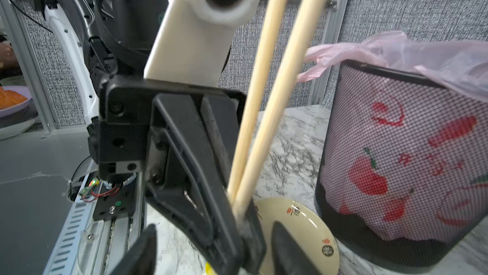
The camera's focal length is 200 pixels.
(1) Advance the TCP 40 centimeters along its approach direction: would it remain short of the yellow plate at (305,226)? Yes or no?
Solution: no
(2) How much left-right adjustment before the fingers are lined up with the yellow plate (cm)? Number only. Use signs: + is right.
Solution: 16.0
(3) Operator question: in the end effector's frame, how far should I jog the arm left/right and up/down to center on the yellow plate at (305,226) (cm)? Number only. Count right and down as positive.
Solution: [16.0, 22.5]
